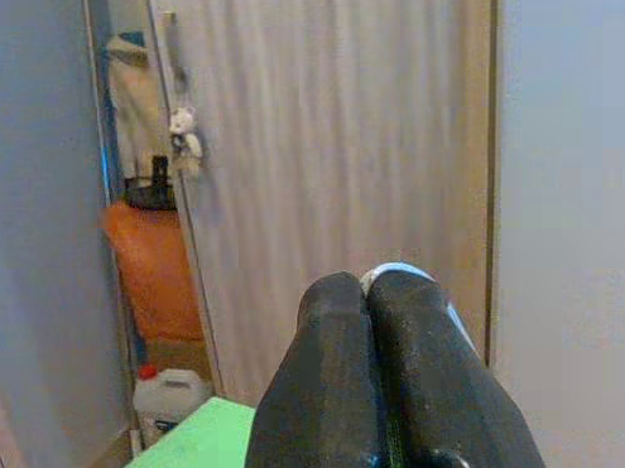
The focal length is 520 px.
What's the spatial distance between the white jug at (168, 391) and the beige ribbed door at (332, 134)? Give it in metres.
0.615 metres
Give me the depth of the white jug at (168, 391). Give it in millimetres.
1017 millimetres
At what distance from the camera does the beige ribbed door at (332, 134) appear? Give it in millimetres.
753 millimetres
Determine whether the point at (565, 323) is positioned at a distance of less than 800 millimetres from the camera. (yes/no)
yes
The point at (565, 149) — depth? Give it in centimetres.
54.9 centimetres
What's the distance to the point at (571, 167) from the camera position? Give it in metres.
0.554 metres
